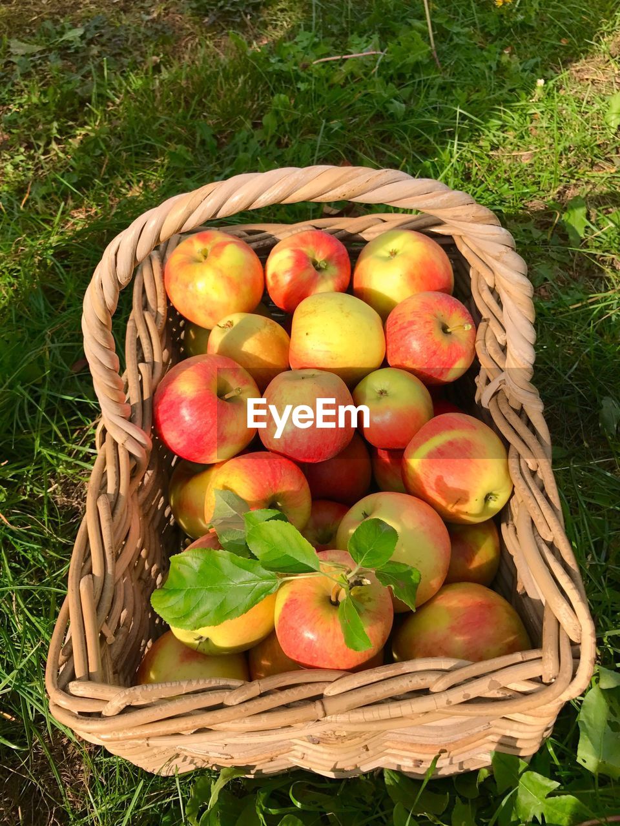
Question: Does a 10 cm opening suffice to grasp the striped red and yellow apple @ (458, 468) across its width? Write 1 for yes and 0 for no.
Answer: 1

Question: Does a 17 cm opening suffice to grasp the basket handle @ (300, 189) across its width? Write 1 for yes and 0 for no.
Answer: 0

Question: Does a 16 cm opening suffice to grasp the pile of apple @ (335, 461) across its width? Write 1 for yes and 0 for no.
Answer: 0

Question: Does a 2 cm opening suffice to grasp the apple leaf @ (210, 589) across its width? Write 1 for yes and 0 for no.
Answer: 0

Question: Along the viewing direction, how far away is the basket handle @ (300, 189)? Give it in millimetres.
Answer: About 654 mm.

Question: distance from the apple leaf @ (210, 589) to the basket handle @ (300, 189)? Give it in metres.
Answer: About 0.275 m.

